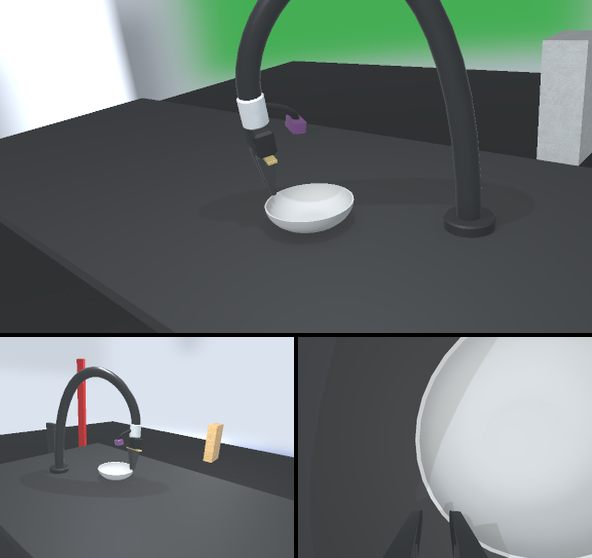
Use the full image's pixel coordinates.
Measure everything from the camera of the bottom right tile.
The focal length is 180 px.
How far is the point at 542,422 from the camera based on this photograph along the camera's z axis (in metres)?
0.161

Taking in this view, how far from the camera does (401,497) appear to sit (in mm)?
183

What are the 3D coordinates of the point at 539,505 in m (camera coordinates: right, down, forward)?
(0.081, 0.051, 0.159)

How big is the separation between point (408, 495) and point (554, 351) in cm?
17.1

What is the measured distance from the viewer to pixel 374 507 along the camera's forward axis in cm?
18.7

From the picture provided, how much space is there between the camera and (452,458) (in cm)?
16.0

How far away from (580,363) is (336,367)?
209mm

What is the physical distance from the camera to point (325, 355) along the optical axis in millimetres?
179

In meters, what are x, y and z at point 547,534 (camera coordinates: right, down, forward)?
(0.080, 0.070, 0.145)

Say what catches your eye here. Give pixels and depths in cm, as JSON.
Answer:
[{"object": "bowl", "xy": [540, 430], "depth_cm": 16.1}]

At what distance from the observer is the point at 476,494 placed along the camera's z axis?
161 mm

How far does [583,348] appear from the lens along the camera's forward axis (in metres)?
0.139

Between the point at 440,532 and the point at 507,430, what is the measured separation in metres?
0.119

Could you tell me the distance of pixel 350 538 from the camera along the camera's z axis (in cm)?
19.4
